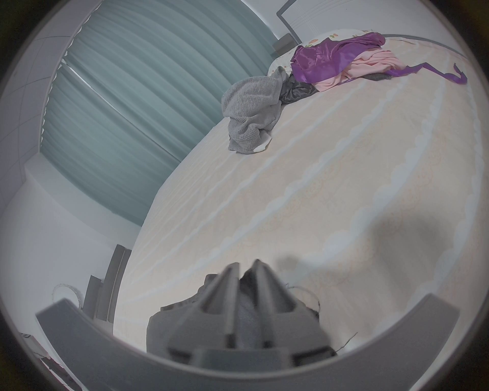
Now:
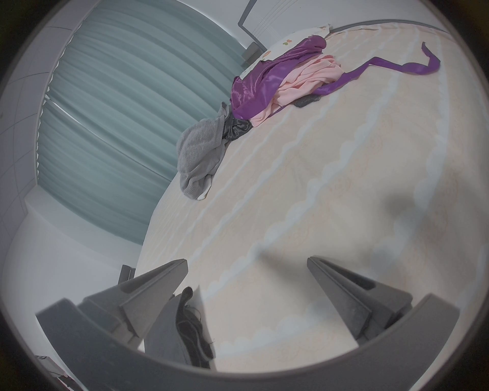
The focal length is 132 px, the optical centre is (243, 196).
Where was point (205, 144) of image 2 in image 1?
[264, 96]
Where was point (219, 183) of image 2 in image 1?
[289, 133]
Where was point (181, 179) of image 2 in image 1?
[234, 125]
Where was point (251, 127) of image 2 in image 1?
[316, 91]
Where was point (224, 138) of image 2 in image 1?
[280, 99]
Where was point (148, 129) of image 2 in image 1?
[165, 104]
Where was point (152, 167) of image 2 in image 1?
[163, 145]
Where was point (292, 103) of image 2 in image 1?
[364, 76]
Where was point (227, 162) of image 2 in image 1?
[293, 117]
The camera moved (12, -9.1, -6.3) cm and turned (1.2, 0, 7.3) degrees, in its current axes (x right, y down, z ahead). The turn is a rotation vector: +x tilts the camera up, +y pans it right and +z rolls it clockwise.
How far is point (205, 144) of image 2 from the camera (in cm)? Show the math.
Same point in image 1: (264, 96)
Lens distortion: too large to triangulate
Depth by eye: about 32.8 cm
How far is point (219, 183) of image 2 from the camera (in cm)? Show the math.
Same point in image 1: (289, 133)
Lens distortion: too large to triangulate
Depth by eye: about 28.3 cm
